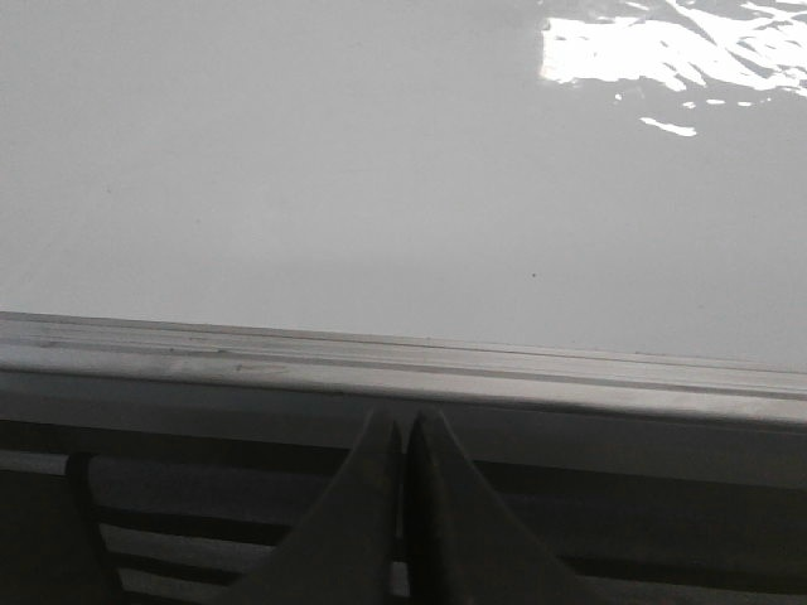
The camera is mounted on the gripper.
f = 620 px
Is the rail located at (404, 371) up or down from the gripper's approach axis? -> Down.
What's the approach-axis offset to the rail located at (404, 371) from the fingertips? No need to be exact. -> Roughly 3 inches.
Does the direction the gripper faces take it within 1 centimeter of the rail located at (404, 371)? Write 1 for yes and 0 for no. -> 0
